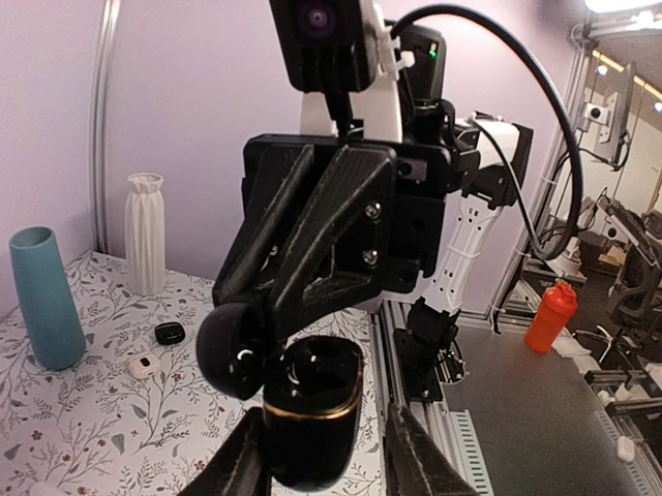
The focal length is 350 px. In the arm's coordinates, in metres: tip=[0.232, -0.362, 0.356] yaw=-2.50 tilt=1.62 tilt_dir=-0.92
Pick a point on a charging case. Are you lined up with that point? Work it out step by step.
Charging case: at (310, 412)
Going straight down, the gripper lands at: (328, 421)
Offset right in the image ≈ -0.008 m
Offset up in the image ≈ -0.016 m, ignoring height (the point only appears above the landing spot because of the viewpoint)
Image right, in the arm's axes = (cos(yaw), sin(yaw)) = (cos(-2.50), sin(-2.50)) = (-0.801, -0.598)
Image up, in the arm's axes = (-sin(yaw), cos(yaw)) = (0.598, -0.801)
Move = offset right * image right + offset up * image up = -0.008 * (-0.801, -0.598) + (-0.016) * (0.598, -0.801) = (-0.003, 0.018) m
New position = tip + move = (0.232, -0.362) + (-0.003, 0.018) = (0.229, -0.344) m
Distance to move = sqrt((-0.003)^2 + 0.018^2) = 0.018 m
Lined up (within 0.02 m)? 0.018 < 0.02, so yes
